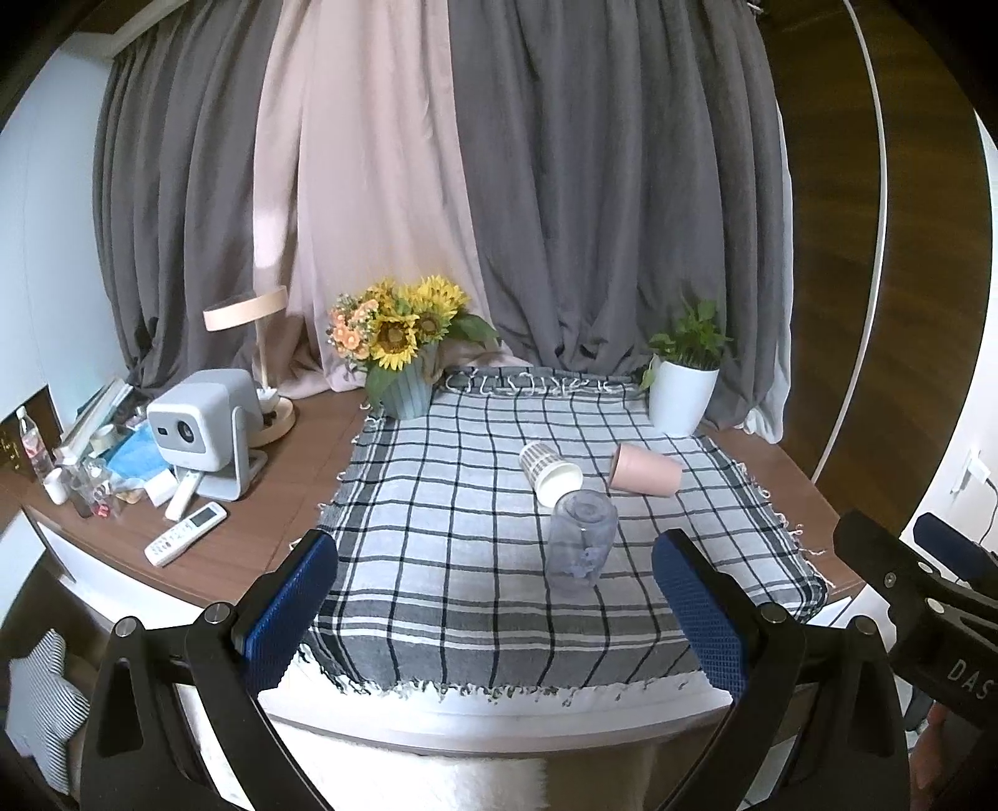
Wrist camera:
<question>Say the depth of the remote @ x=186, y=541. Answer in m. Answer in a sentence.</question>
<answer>Along the camera's viewing axis, the remote @ x=186, y=541 is 0.413 meters out.</answer>
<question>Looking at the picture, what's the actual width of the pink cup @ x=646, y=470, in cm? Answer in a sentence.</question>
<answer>The width across the pink cup @ x=646, y=470 works out to 6.8 centimeters.</answer>
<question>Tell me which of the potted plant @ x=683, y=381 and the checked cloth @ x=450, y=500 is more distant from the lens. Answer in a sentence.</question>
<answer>Seen from the camera, of the potted plant @ x=683, y=381 and the checked cloth @ x=450, y=500 the further one is the potted plant.</answer>
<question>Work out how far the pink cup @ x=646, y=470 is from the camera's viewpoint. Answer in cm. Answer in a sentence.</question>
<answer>The pink cup @ x=646, y=470 has a depth from the camera of 54.1 centimeters.</answer>
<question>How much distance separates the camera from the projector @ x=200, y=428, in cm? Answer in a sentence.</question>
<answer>Relative to the camera, the projector @ x=200, y=428 sits at a depth of 43.7 centimeters.</answer>
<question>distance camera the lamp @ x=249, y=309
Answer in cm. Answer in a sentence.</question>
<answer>From the viewpoint of this photo, the lamp @ x=249, y=309 is 54.8 centimeters away.</answer>
